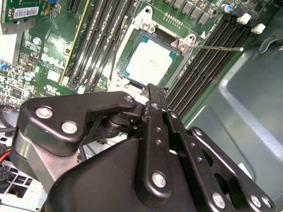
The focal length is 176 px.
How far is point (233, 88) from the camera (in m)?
0.201
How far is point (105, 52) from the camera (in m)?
0.197
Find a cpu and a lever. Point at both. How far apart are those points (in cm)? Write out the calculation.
Cpu: pixel (150, 62), depth ≈ 19.7 cm
Lever: pixel (219, 48), depth ≈ 14.9 cm
Offset in the image plane ≈ 5.6 cm
Depth offset = 19.7 − 14.9 = 4.8 cm
Distance = √(offset in the image plane² + depth offset²) = √(5.6² + 4.8²) = 7.4 cm
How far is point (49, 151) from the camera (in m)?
0.067
